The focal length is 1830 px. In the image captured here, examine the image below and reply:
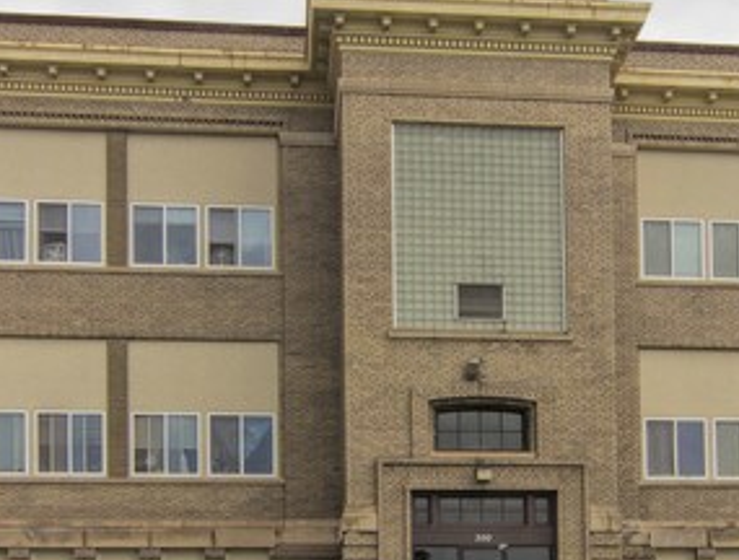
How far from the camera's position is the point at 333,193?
4055cm

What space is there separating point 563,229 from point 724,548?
334 inches

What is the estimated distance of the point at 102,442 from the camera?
39870mm

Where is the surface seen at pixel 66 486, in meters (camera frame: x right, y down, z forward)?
(-6.46, 4.40, 39.57)

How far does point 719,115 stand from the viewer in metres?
41.7

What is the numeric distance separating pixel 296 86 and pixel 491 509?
33.9ft

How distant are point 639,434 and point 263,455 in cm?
833

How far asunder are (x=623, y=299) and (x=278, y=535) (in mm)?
9265

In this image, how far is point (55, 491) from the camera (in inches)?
1556

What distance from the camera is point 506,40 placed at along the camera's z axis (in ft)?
125

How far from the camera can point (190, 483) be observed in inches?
1566

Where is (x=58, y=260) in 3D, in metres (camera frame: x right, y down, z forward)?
(-6.73, -0.42, 40.27)

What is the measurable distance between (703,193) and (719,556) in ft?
27.1

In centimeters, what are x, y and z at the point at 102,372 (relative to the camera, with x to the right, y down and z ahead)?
(-575, 199, 4001)

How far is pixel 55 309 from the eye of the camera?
40.0 m

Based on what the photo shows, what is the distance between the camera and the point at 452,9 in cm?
3756

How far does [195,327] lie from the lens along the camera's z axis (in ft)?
132

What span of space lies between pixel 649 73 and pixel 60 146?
13127 mm
